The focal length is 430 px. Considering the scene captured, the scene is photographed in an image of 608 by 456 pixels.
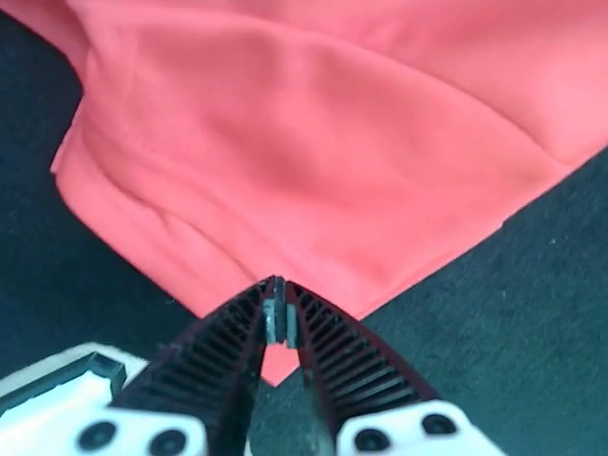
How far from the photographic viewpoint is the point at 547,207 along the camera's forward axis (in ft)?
0.501

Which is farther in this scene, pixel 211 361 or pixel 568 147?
pixel 568 147

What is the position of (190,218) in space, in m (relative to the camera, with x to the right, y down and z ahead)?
(-0.037, -0.001, 0.146)

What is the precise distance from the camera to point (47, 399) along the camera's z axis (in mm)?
180

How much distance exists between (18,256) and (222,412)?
0.122m

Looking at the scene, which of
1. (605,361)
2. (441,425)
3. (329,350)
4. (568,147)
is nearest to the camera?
(441,425)

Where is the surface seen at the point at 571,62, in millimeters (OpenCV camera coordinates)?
(82, -48, 131)

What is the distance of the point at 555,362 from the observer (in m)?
0.180

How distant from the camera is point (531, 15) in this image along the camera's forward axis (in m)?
0.128

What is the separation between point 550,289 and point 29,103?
19.6cm

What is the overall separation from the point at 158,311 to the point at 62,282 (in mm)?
37

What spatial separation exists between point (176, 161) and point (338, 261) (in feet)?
0.209

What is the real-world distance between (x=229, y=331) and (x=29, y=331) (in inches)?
4.55

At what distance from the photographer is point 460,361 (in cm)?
17.9

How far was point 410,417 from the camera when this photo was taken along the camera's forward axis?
0.256 ft

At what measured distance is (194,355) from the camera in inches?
3.74

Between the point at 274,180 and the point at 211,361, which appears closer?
the point at 211,361

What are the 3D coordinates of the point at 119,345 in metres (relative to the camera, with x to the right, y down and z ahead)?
(-0.074, 0.051, 0.178)

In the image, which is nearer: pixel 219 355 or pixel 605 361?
pixel 219 355

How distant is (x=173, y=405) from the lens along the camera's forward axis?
0.081 meters

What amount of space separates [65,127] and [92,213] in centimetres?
2.9

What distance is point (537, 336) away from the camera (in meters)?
0.175

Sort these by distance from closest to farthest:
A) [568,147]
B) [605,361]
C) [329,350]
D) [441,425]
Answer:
1. [441,425]
2. [329,350]
3. [568,147]
4. [605,361]
